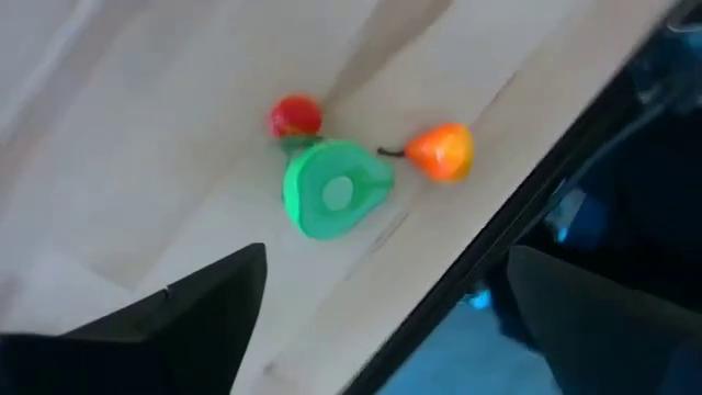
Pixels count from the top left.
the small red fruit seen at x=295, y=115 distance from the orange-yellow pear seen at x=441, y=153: 8.2 centimeters
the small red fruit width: 2.9 centimeters
